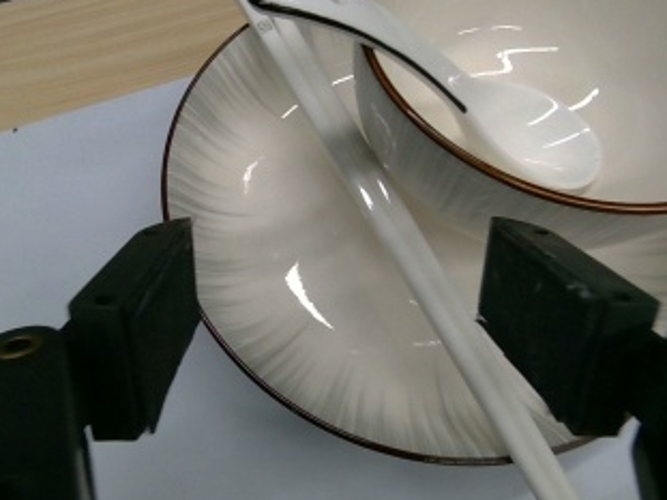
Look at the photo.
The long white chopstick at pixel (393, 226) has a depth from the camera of 140 mm.
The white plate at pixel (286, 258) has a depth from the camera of 167 mm.
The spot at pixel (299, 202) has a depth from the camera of 175 mm.
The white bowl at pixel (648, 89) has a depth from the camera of 152 mm.
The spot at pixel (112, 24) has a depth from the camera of 238 mm.
